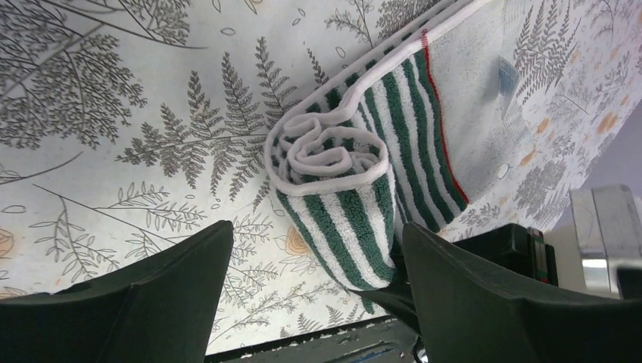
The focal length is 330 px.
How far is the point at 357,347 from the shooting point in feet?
1.291

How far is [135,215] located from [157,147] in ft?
0.128

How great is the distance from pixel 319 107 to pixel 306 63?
2.5 cm

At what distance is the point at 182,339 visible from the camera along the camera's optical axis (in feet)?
0.316

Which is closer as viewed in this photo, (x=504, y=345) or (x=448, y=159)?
(x=504, y=345)

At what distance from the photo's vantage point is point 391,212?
18.0 centimetres

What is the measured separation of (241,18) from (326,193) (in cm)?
9.2

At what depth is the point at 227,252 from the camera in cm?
14.3

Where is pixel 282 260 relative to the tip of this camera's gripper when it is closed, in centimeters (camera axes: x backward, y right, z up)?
(-9.7, -2.8, -3.8)

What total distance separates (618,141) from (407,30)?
0.690m

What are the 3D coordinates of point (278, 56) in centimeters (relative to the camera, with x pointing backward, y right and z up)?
(-17.1, -2.3, 6.7)

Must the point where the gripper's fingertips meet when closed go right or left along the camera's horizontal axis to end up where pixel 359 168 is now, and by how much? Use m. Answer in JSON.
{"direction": "right", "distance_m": 0.021}

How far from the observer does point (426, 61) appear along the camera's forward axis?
0.212 meters

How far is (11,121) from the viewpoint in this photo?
0.405ft

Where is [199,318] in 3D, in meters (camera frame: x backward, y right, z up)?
(-0.110, -0.042, -0.046)

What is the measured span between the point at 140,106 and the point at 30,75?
0.122ft

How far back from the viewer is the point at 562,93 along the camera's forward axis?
391mm

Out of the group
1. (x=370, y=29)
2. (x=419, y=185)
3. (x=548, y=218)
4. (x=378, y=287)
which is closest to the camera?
(x=370, y=29)

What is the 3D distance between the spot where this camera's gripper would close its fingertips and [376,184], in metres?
0.036

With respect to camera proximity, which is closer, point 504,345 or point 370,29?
point 504,345

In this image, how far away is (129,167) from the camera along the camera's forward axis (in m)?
0.155

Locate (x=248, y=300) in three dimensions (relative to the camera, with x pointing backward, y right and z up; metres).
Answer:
(-0.246, -0.056, -0.088)

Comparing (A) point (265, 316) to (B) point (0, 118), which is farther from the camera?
(A) point (265, 316)

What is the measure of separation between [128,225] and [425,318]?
0.149 m

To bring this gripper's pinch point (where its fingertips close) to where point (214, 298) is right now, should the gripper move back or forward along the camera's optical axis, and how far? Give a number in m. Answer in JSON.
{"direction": "back", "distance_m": 0.025}

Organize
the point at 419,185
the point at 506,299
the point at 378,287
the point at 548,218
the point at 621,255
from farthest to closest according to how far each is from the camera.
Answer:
the point at 548,218 > the point at 419,185 > the point at 378,287 > the point at 621,255 > the point at 506,299

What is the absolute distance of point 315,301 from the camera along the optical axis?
29.6cm
